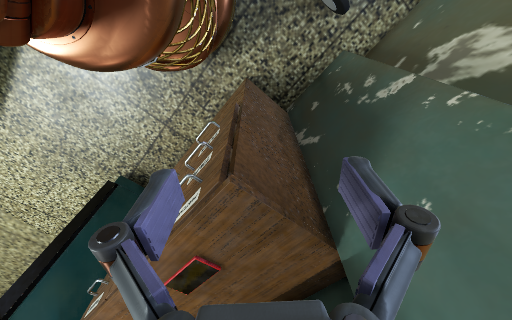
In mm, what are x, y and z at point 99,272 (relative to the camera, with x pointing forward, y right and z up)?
(1024, -716, -515)

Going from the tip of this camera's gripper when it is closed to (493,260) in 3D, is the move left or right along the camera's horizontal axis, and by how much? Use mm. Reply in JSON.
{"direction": "right", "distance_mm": 310}

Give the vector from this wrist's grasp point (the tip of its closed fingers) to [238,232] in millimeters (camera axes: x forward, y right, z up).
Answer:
(320, -38, -136)

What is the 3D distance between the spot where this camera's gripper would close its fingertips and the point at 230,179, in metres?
0.26

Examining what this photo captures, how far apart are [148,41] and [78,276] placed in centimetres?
106.9

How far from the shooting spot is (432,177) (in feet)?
1.36

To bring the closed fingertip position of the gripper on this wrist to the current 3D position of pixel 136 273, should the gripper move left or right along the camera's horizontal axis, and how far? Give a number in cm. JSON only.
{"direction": "left", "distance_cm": 4.3}

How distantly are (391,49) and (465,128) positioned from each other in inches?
27.51

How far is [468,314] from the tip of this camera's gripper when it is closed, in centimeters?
35.7

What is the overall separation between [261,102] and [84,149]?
116.3cm

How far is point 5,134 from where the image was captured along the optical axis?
1324 mm

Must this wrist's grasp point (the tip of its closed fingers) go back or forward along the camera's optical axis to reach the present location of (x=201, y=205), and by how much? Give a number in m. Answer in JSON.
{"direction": "forward", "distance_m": 0.303}

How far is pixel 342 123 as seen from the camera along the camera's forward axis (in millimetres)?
744

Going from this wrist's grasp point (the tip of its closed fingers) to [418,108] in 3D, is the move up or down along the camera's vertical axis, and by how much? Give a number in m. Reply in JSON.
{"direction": "up", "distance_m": 0.134}

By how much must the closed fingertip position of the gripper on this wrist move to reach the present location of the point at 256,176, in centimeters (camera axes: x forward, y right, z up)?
(35.1, -0.1, -2.5)

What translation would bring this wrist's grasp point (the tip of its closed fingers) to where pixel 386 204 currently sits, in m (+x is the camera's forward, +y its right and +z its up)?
(-0.039, 0.054, -0.008)

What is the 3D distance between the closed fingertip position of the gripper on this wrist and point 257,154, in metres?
0.44

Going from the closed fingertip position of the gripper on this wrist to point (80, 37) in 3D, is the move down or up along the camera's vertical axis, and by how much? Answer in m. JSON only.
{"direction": "up", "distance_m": 0.231}

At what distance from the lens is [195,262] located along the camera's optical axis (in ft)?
1.62

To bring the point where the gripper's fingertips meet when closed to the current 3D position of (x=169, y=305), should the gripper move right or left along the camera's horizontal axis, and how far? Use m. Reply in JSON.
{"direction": "left", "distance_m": 0.031}
